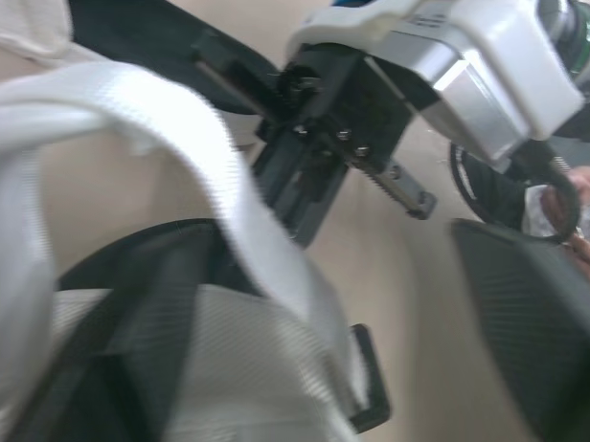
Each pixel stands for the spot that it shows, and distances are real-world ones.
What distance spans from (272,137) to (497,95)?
0.082 meters

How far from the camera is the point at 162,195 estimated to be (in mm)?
190

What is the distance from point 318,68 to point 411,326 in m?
0.143

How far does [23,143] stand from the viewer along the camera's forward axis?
75 millimetres

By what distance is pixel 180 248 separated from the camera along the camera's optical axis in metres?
0.081

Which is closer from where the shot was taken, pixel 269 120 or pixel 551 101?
pixel 551 101

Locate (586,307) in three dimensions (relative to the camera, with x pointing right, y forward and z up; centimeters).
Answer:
(4.8, 6.1, -1.4)

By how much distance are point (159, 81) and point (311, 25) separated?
8.6cm

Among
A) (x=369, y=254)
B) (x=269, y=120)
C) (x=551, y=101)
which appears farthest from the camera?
(x=369, y=254)

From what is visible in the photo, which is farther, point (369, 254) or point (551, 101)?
point (369, 254)

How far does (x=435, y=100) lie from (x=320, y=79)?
50mm

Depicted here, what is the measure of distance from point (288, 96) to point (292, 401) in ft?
0.369

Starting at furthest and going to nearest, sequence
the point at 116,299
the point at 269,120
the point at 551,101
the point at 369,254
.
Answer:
the point at 369,254 > the point at 269,120 > the point at 551,101 > the point at 116,299

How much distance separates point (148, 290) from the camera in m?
0.067

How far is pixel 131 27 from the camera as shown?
0.201m

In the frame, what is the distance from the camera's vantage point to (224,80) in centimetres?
14.4

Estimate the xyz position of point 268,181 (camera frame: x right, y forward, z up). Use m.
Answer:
(-0.009, 0.137, 0.015)

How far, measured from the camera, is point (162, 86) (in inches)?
2.96

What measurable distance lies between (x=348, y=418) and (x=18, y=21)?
21.8 cm

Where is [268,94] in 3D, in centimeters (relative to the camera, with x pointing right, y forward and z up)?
(-1.1, 15.2, 5.1)

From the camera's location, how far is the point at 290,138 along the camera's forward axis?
141 mm

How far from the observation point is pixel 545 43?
0.089 meters

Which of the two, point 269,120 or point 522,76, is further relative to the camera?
point 269,120
